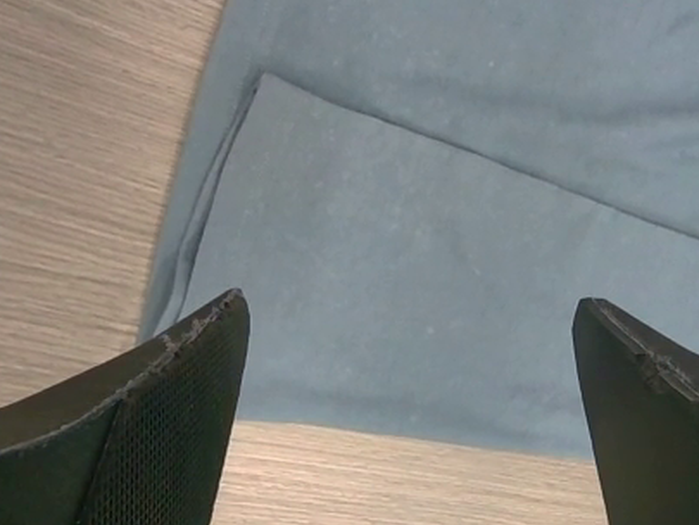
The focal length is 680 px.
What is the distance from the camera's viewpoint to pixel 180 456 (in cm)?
11.1

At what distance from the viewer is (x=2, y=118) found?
0.884ft

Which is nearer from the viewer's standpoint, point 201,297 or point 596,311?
point 596,311

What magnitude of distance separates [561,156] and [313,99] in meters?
0.130

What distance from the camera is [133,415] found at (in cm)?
9.3

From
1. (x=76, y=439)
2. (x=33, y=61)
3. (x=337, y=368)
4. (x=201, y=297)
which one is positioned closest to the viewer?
(x=76, y=439)

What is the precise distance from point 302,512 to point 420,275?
0.126 metres

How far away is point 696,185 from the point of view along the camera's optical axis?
0.357 metres

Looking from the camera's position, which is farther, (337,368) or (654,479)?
(337,368)

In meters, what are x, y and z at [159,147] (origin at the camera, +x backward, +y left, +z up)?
(-0.285, 0.077, 0.047)

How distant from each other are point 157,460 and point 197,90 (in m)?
0.210

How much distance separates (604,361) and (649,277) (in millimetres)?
266

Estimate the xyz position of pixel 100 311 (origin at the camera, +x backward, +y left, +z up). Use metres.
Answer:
(-0.293, 0.101, -0.020)

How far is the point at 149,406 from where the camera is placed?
9.8 centimetres

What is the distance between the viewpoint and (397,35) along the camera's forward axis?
0.299m

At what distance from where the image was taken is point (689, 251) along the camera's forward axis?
1.192 feet

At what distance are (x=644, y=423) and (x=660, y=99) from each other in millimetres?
290

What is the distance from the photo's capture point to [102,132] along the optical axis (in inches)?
10.97

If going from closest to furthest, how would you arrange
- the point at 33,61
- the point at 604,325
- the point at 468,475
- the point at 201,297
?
the point at 604,325 < the point at 33,61 < the point at 201,297 < the point at 468,475

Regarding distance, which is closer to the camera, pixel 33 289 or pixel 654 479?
pixel 654 479

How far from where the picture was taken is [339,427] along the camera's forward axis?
1.084ft

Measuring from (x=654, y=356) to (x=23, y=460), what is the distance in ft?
0.274

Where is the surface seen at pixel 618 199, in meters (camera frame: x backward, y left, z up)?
(-0.347, -0.144, 0.033)
